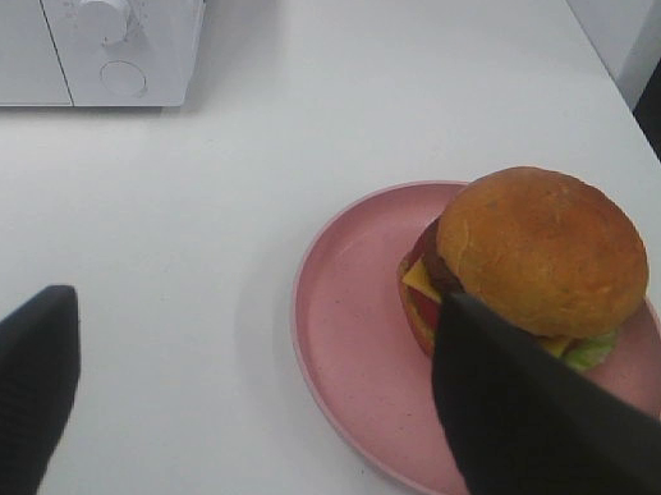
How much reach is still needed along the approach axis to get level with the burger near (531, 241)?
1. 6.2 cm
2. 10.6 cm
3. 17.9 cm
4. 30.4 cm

3

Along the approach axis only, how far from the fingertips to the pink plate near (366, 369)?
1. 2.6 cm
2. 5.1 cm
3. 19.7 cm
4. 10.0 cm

3

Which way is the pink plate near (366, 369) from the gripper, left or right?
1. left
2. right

2

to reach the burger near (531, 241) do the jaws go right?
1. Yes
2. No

1

